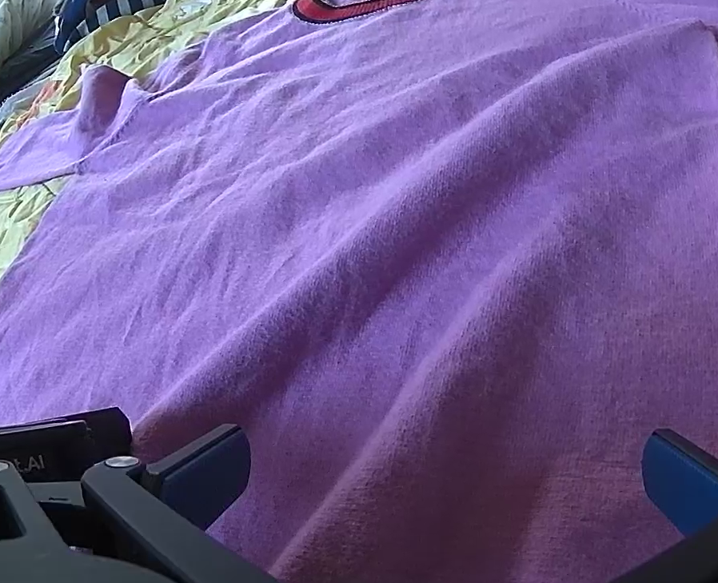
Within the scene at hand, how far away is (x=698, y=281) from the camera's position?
180mm

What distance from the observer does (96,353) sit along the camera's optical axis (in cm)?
28.6

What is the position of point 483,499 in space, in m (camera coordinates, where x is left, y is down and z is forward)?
(-0.035, 0.060, 0.161)

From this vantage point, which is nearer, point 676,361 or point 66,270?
point 676,361

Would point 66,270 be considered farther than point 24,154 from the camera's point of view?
No

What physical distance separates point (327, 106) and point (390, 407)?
22.2 cm

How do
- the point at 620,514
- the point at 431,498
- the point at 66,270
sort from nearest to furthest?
the point at 620,514 → the point at 431,498 → the point at 66,270

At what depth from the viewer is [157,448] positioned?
0.724 ft

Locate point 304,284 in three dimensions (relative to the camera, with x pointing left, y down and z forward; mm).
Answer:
(22, -3, 234)

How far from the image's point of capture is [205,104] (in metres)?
0.431

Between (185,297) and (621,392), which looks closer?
(621,392)

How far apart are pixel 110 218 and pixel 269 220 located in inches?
5.76

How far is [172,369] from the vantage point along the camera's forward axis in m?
0.254

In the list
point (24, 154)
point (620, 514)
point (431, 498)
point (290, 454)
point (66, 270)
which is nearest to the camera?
point (620, 514)

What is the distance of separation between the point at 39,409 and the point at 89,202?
0.174m

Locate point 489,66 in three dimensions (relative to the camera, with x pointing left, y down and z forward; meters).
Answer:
(-0.071, -0.128, 0.314)

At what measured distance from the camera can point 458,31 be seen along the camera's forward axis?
0.371 m

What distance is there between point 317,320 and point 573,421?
4.05 inches

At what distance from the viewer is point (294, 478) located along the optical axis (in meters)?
0.197

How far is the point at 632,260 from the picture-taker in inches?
7.69

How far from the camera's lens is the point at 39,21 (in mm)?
1105

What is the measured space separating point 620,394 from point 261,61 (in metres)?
0.387

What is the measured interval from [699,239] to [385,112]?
0.183 m
